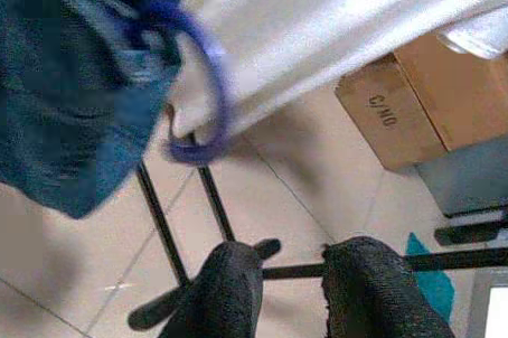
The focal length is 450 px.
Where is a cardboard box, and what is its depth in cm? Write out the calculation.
Location: (375, 94)
Endpoints: (361, 132), (419, 101)
Apparent size = √((419 − 361)² + (132 − 101)²) = 66 px
True size ≈ 19.0 cm
Distance = focal length × true size ÷ apparent size = 450 × 19.0 ÷ 66 = 129.5 cm
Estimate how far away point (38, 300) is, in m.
0.665
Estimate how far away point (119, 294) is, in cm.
73.6
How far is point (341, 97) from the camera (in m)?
1.276
